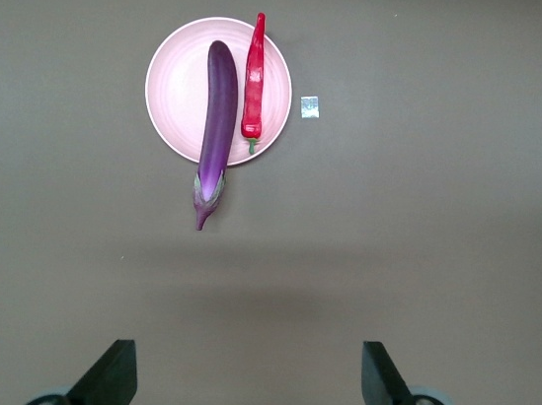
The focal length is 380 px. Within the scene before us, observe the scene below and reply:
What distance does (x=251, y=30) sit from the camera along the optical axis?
0.520 m

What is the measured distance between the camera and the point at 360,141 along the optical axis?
549 millimetres

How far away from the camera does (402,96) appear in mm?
543

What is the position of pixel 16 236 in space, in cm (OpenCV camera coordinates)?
(-37.4, 4.9, 56.1)

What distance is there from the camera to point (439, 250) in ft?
1.837

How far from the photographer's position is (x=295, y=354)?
0.573m

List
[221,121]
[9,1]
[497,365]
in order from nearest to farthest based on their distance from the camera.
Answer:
[221,121] < [9,1] < [497,365]

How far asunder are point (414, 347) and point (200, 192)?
1.285ft

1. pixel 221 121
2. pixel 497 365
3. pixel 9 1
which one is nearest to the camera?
pixel 221 121

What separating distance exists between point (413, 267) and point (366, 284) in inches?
2.87

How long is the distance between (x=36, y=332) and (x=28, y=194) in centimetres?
20.8

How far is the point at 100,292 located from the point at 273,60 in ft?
1.380

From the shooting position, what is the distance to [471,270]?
0.562 m

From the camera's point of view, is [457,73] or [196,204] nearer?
[196,204]

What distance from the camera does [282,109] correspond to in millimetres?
533

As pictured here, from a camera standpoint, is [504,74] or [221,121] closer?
[221,121]

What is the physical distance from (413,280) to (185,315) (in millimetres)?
343

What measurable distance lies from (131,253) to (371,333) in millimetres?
376

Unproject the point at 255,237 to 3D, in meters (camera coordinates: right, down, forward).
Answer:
(-0.023, 0.052, 0.560)

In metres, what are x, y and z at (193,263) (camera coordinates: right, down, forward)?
(-0.114, 0.090, 0.563)

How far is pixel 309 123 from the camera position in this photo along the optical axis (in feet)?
1.798

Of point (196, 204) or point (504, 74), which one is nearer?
point (196, 204)

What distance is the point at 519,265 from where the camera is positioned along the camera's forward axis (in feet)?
1.841
